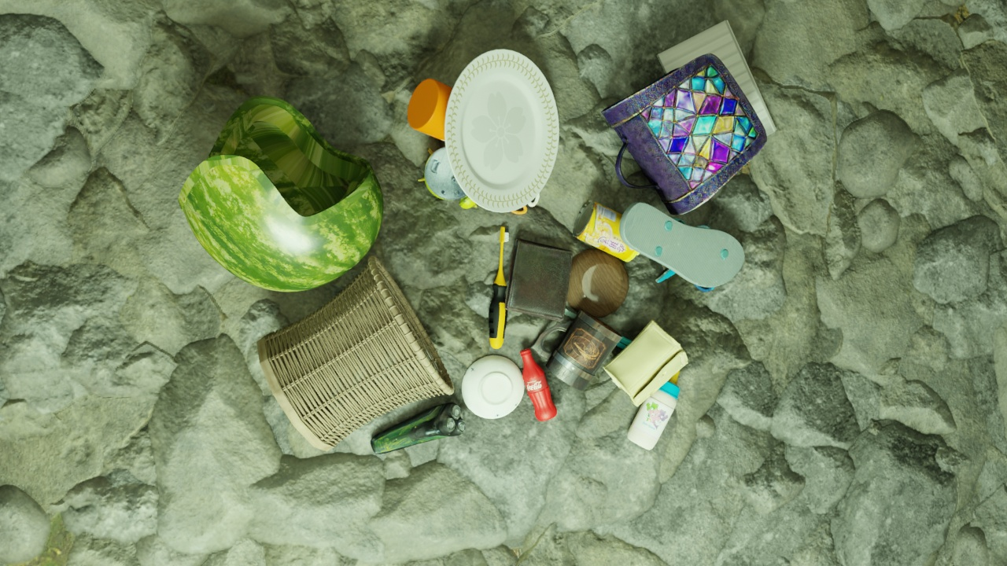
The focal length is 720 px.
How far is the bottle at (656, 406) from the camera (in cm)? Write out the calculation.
Opposite edges: (678, 372), (639, 446)
Actual span ≈ 14.2 cm
Apparent span = √((678 - 639)² + (446 - 372)²) = 84 px
Distance = focal length · actual span / apparent span = 720 · 14.2 / 84 = 121.7 cm
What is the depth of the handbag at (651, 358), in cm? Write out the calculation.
Opposite edges: (619, 388), (671, 336)
Actual span ≈ 12.0 cm
Apparent span = √((671 - 619)² + (388 - 336)²) = 74 px
Distance = focal length · actual span / apparent span = 720 · 12.0 / 74 = 116.8 cm
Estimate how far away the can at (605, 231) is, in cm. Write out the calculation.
Opposite edges: (574, 222), (638, 253)
Actual span ≈ 11.5 cm
Apparent span = √((638 - 574)² + (253 - 222)²) = 71 px
Distance = focal length · actual span / apparent span = 720 · 11.5 / 71 = 116.6 cm
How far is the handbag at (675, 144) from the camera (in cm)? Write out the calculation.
Opposite edges: (618, 177), (750, 102)
Actual span ≈ 24.4 cm
Apparent span = √((750 - 618)² + (177 - 102)²) = 152 px
Distance = focal length · actual span / apparent span = 720 · 24.4 / 152 = 115.6 cm
